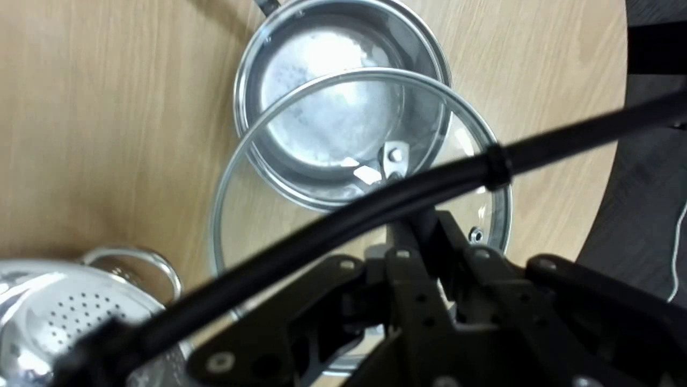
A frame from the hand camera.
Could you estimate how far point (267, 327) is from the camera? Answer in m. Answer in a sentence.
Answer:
Its depth is about 0.094 m.
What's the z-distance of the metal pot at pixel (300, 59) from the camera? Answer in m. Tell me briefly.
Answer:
Roughly 0.377 m from the viewpoint.
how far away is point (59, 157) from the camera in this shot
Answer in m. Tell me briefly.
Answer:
Estimated at 0.362 m.
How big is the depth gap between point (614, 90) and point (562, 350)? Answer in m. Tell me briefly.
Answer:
Roughly 0.386 m.
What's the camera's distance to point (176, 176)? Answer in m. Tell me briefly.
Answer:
Somewhere near 0.390 m.
